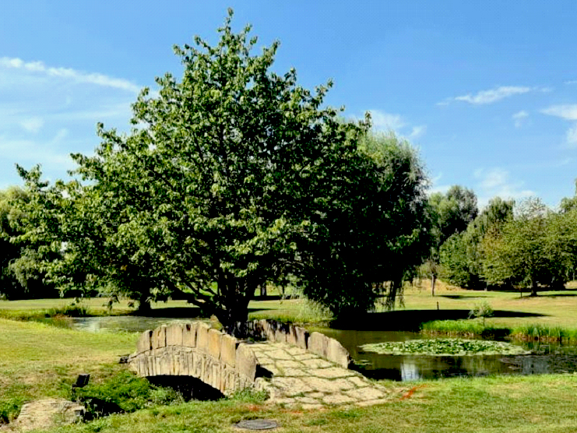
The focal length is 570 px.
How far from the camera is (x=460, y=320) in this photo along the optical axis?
40.8 metres

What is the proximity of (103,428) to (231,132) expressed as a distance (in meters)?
12.8

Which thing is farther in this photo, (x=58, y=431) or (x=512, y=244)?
(x=512, y=244)

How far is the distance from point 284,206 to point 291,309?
109 ft

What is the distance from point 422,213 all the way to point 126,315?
30471mm

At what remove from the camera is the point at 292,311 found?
168ft

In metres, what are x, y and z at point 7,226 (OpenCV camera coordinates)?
(-31.64, 1.09, 64.33)

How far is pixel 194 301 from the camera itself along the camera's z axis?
22534 millimetres

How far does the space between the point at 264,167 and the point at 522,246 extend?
45425 mm

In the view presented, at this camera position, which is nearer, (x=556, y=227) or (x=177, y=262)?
(x=177, y=262)

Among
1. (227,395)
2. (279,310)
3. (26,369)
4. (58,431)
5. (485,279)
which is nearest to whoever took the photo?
(58,431)

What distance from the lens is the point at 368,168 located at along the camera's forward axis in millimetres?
24997

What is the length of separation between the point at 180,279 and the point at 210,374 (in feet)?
22.0

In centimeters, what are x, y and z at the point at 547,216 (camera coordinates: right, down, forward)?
(3039, -5, 6742)

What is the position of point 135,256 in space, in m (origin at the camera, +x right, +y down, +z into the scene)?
(-5.23, 1.37, 19.61)

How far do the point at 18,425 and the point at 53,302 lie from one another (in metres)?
51.4

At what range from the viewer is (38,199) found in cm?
2122

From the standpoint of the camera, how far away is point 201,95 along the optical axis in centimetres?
2057

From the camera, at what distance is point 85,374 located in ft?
59.4

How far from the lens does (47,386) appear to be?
704 inches

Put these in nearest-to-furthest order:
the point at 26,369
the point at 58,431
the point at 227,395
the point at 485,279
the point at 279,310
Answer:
the point at 58,431
the point at 227,395
the point at 26,369
the point at 279,310
the point at 485,279

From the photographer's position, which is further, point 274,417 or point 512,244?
point 512,244

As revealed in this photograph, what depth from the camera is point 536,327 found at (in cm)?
3486
